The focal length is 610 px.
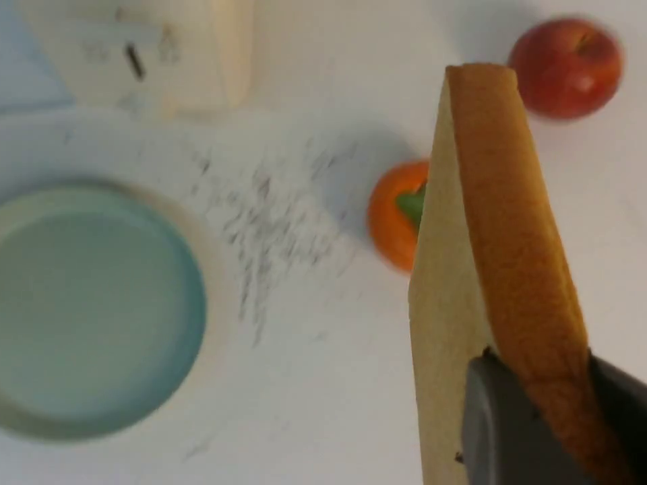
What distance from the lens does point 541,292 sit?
118mm

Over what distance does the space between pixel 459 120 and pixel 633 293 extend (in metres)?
0.369

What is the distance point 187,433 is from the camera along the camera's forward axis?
1.355 feet

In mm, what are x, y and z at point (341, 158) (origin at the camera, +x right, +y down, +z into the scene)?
(14, -65, 475)

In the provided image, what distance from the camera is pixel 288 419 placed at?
0.419 m

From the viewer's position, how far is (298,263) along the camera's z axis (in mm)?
450

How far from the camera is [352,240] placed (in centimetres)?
45.7

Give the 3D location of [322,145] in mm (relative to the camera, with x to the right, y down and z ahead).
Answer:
(-1, -76, 477)

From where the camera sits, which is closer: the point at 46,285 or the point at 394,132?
the point at 46,285

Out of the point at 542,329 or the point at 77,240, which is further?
the point at 77,240

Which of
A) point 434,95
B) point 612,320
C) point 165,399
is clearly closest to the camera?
point 165,399

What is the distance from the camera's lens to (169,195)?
458 millimetres

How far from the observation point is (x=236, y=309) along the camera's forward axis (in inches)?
17.23

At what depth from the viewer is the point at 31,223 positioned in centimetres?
44.0

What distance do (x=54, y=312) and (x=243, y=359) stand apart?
138 mm

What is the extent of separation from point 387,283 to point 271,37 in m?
0.223

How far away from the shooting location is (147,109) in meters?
0.416

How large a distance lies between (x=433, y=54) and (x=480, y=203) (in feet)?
1.321

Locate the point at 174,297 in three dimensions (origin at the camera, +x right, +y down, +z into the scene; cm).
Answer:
(-10.7, 3.9, 43.1)

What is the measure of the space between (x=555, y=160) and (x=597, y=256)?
8.0cm

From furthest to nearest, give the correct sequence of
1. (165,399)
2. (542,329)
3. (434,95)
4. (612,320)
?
(434,95)
(612,320)
(165,399)
(542,329)

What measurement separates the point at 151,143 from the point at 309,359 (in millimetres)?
204

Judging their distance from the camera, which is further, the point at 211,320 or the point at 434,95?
the point at 434,95
